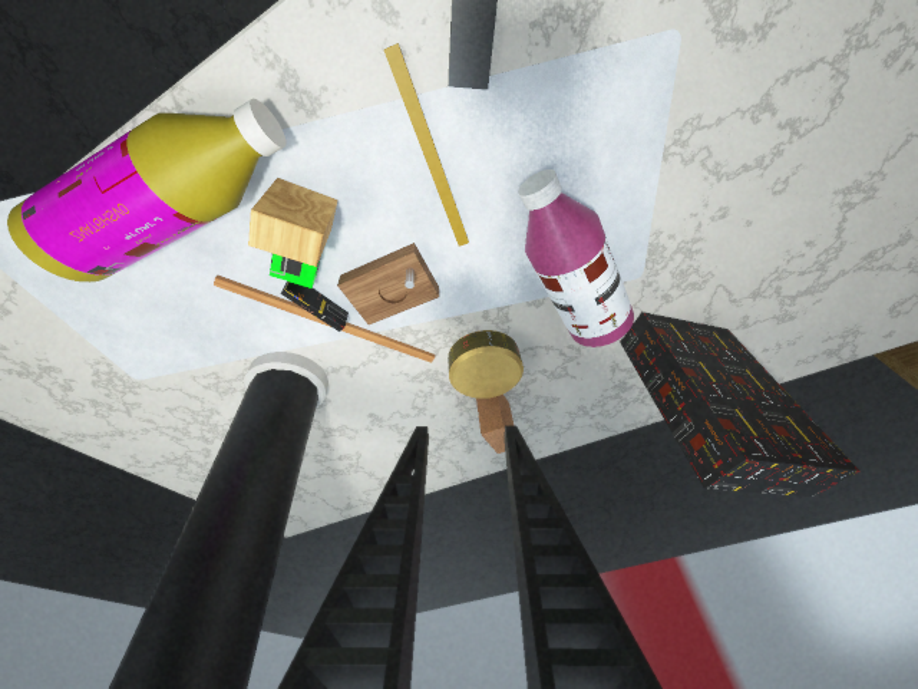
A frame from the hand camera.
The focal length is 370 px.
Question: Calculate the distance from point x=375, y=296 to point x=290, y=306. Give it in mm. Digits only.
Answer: 90

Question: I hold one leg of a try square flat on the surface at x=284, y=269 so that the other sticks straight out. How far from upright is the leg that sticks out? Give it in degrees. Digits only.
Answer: 0

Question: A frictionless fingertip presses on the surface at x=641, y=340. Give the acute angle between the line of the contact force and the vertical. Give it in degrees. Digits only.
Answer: 90

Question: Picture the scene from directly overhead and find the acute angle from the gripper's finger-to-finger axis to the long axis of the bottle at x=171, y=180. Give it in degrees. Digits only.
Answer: 23

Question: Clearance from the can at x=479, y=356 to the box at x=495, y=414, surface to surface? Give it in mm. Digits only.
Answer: 10

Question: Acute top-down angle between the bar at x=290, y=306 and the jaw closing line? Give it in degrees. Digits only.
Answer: 32

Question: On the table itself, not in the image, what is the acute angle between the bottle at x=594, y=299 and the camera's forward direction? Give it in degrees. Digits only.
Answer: 27

